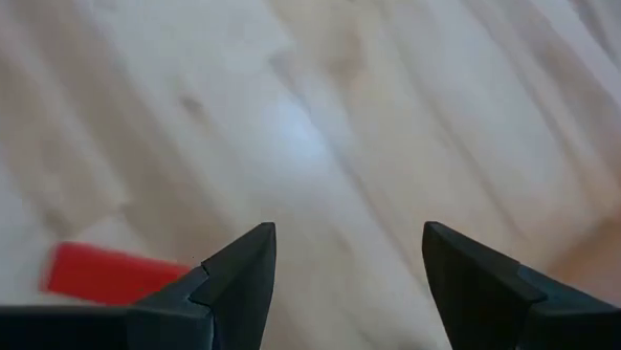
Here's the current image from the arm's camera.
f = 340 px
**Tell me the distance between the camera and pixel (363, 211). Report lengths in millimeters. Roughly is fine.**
202

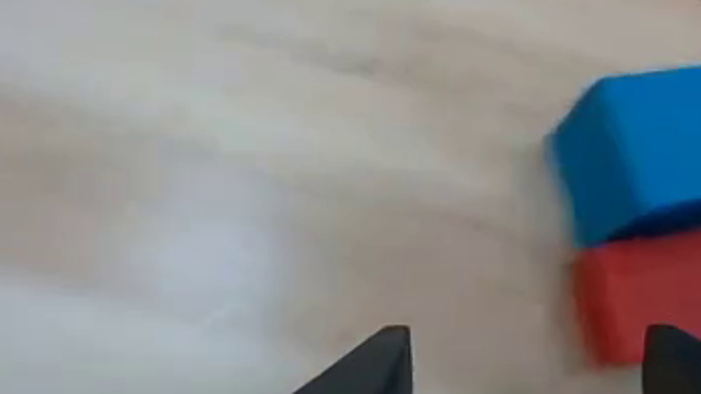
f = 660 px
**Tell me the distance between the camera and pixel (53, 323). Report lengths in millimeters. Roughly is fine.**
130

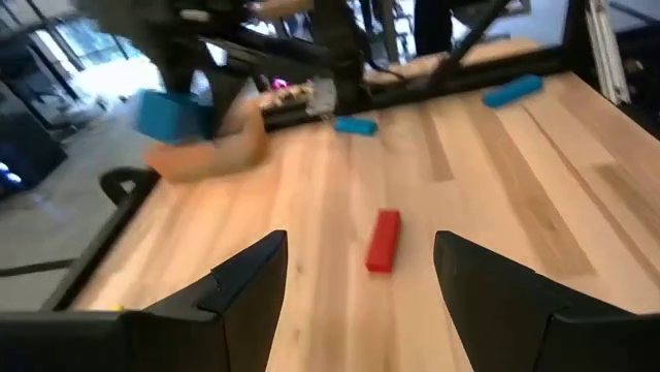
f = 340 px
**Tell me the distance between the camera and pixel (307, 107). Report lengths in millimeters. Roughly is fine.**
627

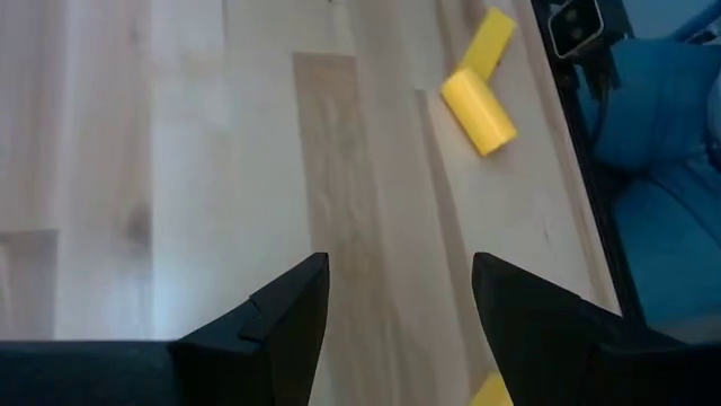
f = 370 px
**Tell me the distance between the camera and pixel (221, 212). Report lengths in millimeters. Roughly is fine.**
212

